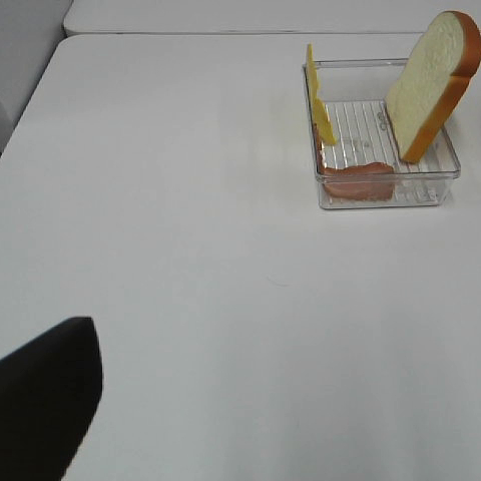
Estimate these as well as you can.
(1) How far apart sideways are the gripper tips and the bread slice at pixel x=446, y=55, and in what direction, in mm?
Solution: 143 millimetres right
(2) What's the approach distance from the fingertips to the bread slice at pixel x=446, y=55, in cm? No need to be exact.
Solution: approximately 38 centimetres
